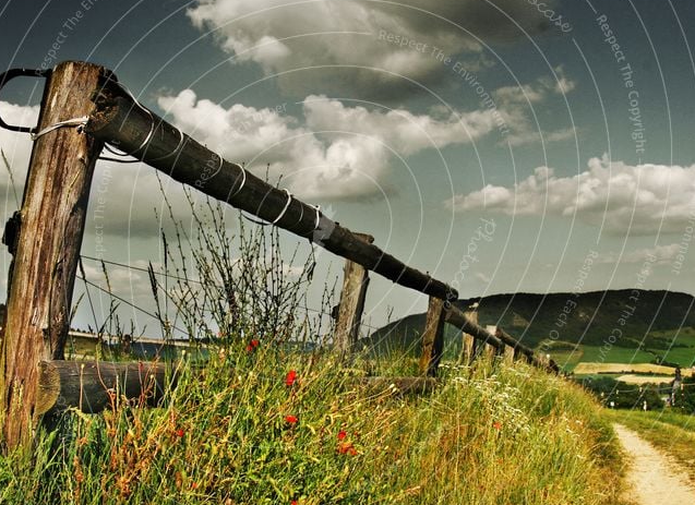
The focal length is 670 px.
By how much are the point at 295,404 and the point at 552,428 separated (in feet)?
10.3

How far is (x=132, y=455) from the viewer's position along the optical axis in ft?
7.80

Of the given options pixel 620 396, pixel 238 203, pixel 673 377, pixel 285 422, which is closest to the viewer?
pixel 285 422

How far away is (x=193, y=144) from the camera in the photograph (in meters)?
2.88

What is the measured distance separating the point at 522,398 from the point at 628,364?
4.32 metres

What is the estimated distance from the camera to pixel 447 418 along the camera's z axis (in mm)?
4715

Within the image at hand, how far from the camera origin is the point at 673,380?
39.2 ft

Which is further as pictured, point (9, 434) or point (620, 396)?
point (620, 396)

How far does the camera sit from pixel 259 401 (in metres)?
2.66

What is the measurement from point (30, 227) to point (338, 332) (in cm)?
250

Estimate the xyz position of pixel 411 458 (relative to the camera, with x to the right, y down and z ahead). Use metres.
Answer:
(0.34, 1.10, 3.54)

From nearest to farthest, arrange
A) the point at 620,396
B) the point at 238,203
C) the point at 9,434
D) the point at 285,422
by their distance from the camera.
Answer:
1. the point at 9,434
2. the point at 285,422
3. the point at 238,203
4. the point at 620,396

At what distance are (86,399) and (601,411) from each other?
455 inches

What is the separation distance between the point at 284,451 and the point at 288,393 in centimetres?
33

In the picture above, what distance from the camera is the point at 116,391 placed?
2.40 meters

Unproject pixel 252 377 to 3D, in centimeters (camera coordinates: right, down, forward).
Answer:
(-39, 52, 272)

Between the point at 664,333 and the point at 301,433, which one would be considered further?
the point at 664,333

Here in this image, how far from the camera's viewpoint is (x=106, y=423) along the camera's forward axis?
8.19 ft

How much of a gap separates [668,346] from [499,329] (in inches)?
144

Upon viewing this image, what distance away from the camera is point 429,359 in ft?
18.4

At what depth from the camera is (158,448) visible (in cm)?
243

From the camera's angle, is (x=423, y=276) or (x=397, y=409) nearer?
(x=397, y=409)

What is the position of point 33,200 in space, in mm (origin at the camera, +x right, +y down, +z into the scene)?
(-1134, -189, 2371)
